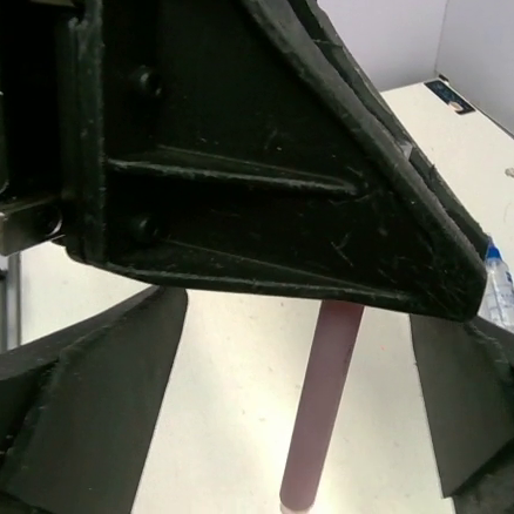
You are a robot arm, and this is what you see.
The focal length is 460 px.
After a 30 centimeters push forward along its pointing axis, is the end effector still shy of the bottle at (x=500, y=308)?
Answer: nope
